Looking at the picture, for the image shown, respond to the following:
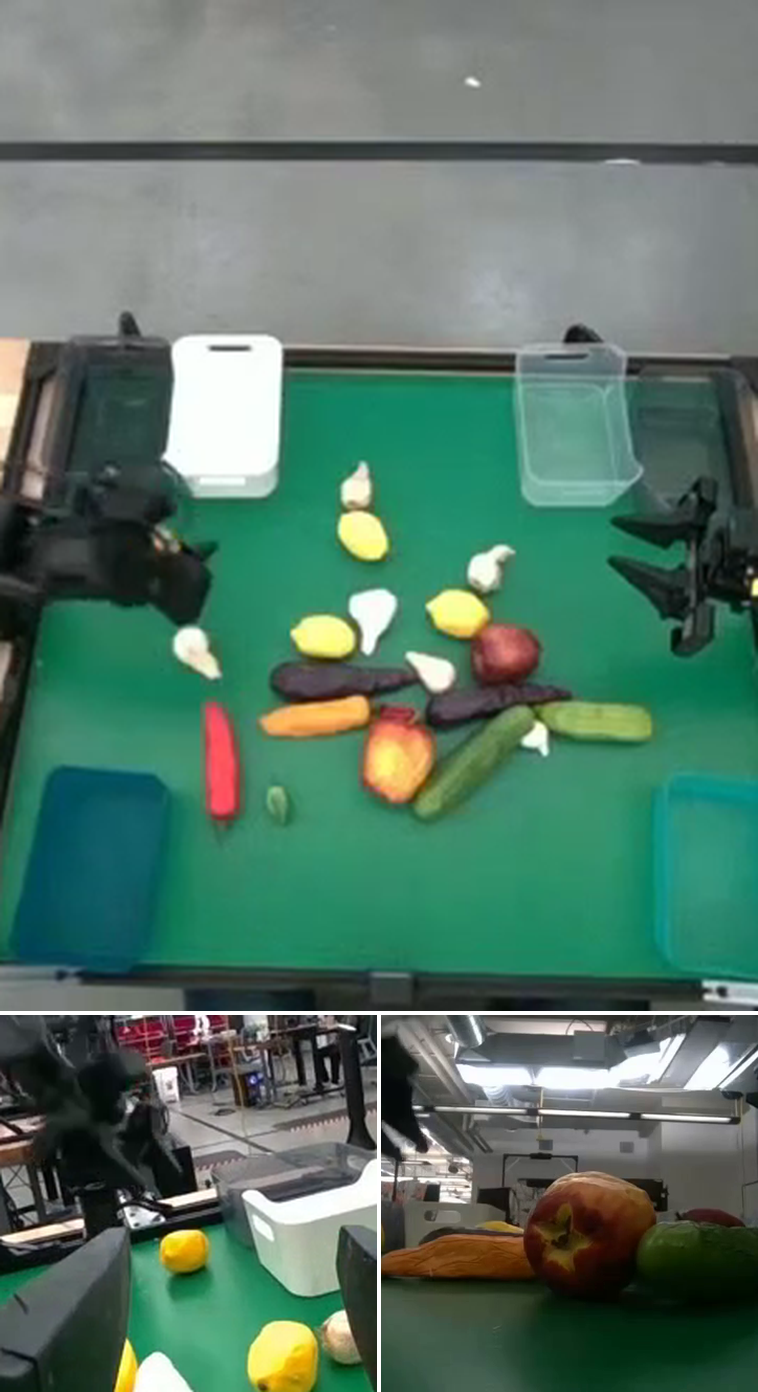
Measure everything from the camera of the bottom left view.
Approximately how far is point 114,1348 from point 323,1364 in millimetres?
378

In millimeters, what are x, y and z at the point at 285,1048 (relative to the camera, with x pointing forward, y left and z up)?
(4942, -903, 1449)

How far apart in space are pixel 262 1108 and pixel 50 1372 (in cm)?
518.3

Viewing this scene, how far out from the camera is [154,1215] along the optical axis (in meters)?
0.819

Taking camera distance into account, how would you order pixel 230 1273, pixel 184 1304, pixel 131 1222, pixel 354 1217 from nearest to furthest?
pixel 354 1217
pixel 184 1304
pixel 230 1273
pixel 131 1222

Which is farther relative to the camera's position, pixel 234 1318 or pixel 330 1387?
pixel 234 1318

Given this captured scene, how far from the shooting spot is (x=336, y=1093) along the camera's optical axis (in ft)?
17.061

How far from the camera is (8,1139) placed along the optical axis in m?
2.183

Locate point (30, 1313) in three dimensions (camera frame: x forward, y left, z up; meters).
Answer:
(0.071, 0.021, -0.014)

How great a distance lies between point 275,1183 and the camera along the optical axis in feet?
2.612

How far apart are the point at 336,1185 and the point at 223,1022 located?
438.6 centimetres

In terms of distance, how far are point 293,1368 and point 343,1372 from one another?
0.058m

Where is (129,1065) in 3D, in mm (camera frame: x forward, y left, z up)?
(537, 60, 141)

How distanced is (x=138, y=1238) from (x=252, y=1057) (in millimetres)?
4461

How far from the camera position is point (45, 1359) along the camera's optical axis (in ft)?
0.209

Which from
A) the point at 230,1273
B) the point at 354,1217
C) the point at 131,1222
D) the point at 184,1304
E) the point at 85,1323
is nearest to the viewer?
the point at 85,1323

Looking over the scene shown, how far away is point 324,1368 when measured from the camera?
434 mm

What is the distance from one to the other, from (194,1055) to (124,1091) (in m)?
4.506

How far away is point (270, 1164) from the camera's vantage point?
803 mm

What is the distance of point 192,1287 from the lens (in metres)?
0.608

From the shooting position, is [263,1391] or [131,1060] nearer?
[263,1391]

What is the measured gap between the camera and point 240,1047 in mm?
4917

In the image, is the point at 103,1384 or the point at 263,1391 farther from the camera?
the point at 263,1391
